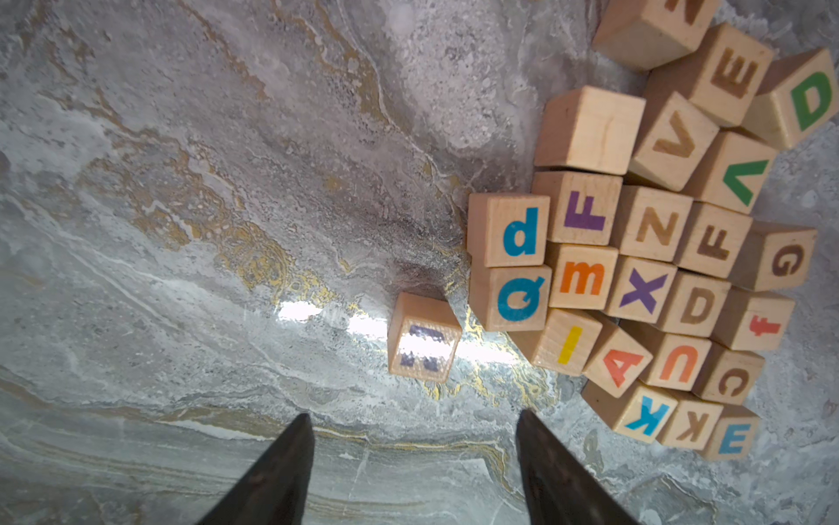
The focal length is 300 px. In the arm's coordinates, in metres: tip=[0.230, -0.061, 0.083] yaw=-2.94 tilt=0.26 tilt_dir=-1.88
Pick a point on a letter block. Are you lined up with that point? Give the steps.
Letter block: at (592, 117)
Spot straight below the gripper: (404, 350)
Error right in the image ≈ 0.080 m
Error up in the image ≈ 0.095 m
Image right, in the arm's axes = (cos(yaw), sin(yaw)) = (cos(-2.94), sin(-2.94)) = (-0.980, -0.200)
Image up, in the arm's axes = (-sin(yaw), cos(yaw)) = (0.200, -0.980)
Move = error right · image right + error up · image up = 0.080 · (-0.980, -0.200) + 0.095 · (0.200, -0.980) = (-0.059, -0.109) m
Target = tip + move = (0.230, -0.061) + (-0.059, -0.109) = (0.171, -0.170) m
Distance to move = √((-0.059)² + (-0.109)²) = 0.124 m
Lined up (within 0.02 m)? 0.124 ≥ 0.02, so no
